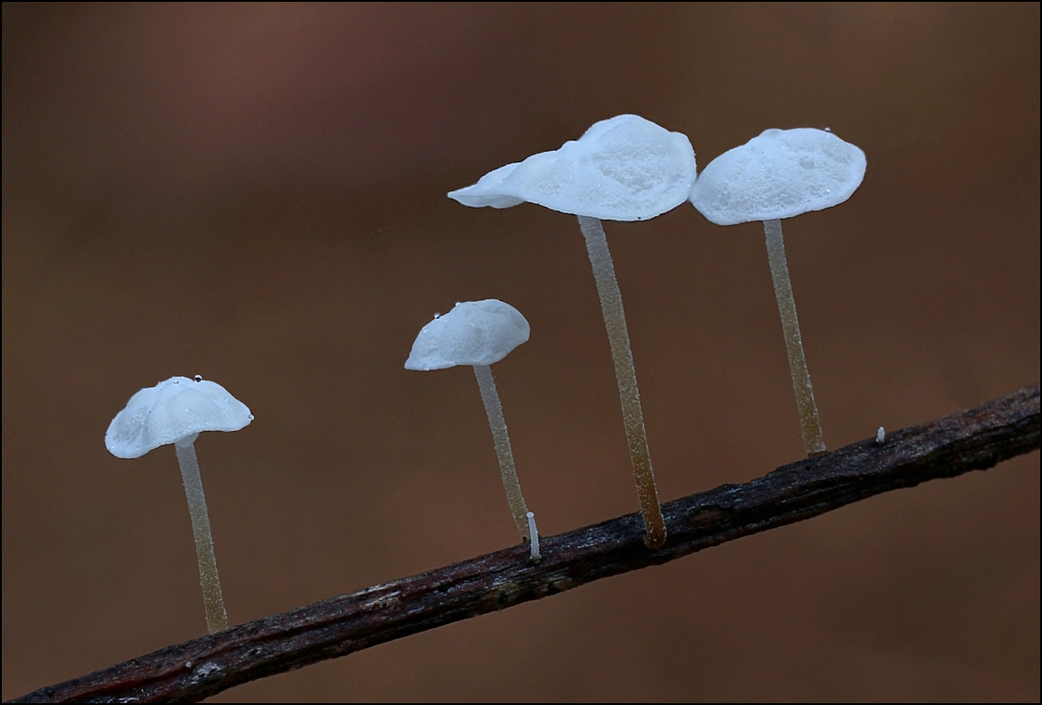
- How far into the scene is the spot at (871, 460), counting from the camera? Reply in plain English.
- The depth is 0.063 meters.
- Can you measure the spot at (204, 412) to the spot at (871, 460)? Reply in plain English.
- Looks like 0.029 meters.
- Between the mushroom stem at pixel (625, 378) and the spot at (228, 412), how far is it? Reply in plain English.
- Best guess: 0.016 meters.
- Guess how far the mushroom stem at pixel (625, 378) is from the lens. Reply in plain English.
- Estimated at 0.057 meters.
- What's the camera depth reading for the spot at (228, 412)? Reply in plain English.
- Approximately 0.058 meters.
